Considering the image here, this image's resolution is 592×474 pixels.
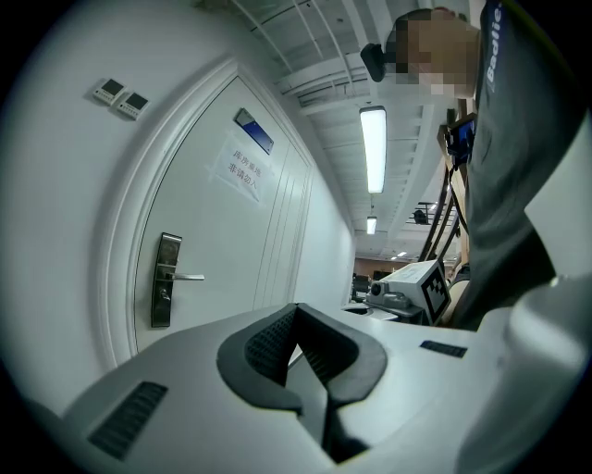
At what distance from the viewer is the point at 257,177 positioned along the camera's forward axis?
710mm

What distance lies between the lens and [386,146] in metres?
0.994

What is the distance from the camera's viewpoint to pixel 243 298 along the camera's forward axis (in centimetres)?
67.2

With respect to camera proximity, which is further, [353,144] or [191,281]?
[353,144]

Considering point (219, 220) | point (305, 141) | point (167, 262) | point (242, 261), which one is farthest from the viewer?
point (305, 141)

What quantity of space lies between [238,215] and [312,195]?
886mm

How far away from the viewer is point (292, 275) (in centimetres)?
105.6

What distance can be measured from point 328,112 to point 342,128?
0.768 ft

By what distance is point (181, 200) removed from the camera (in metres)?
0.405

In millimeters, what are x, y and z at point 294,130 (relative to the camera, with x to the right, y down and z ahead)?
(-13, -832, 939)

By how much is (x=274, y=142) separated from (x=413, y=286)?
0.983m

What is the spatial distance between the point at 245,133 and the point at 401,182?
2.270 meters

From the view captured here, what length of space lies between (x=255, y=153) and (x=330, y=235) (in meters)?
1.494

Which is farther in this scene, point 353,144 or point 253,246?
point 353,144

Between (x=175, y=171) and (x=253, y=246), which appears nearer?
(x=175, y=171)

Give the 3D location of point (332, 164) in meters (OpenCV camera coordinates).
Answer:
(0.518, -1.031, 1.836)

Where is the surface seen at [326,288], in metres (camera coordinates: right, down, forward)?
(0.446, 0.758, 1.933)

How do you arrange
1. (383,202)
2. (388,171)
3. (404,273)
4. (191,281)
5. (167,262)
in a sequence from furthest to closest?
(383,202) → (388,171) → (191,281) → (167,262) → (404,273)

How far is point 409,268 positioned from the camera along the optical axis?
6.66 inches

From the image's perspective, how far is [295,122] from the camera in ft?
3.284

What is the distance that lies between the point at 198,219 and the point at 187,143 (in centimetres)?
29.4

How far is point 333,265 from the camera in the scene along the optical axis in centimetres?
213.9

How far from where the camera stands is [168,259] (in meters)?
0.367
